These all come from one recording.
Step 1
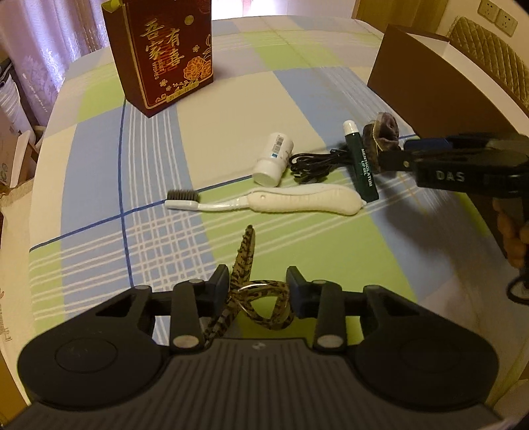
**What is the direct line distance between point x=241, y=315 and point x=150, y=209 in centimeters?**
About 12.3 cm.

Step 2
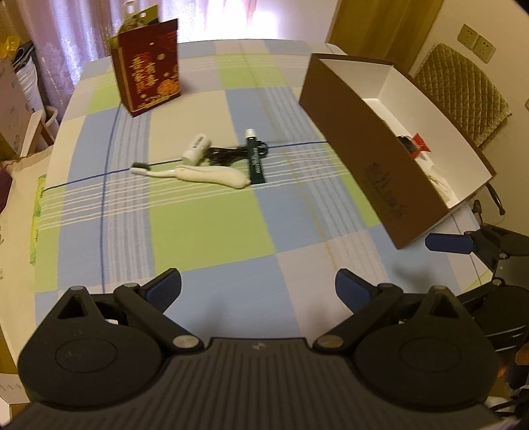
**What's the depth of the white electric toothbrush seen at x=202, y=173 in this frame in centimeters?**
About 33.9 cm.

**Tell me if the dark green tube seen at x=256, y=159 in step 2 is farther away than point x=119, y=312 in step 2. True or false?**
True.

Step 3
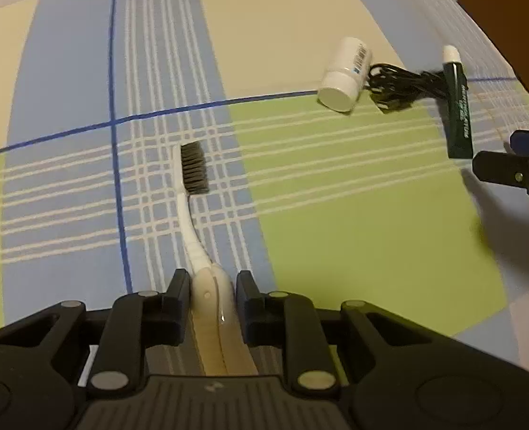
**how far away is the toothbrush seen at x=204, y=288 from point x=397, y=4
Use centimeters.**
About 30.8 cm.

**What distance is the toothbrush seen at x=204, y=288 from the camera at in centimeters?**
About 15.7 cm.

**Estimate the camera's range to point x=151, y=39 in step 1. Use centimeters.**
About 18.4 cm.

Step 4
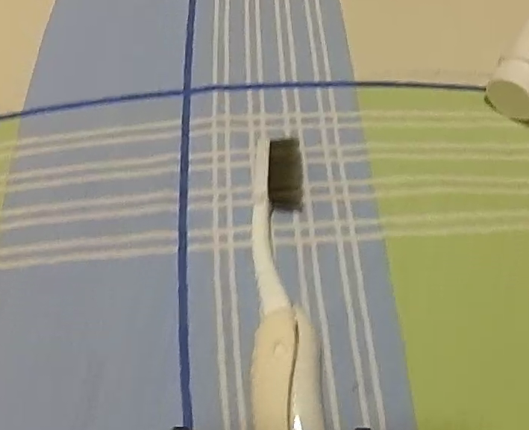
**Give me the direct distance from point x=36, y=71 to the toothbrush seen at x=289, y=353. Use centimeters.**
About 18.0 cm.

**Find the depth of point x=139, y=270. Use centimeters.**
About 19.5 cm.

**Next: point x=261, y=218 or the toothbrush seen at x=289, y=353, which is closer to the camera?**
The toothbrush seen at x=289, y=353.

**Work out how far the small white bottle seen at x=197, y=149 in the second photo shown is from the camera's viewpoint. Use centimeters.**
About 34.3 cm.

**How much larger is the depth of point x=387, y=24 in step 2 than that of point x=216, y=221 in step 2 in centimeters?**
About 31.2 cm.

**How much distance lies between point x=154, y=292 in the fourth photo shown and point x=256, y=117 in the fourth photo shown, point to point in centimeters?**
About 8.5 cm.

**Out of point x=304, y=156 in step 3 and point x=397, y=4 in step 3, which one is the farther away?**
Point x=397, y=4 in step 3.

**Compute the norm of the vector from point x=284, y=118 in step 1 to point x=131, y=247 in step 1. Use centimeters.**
About 21.6 cm.

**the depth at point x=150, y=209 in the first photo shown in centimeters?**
About 20.9 cm.

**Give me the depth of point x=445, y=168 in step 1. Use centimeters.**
About 12.9 cm.

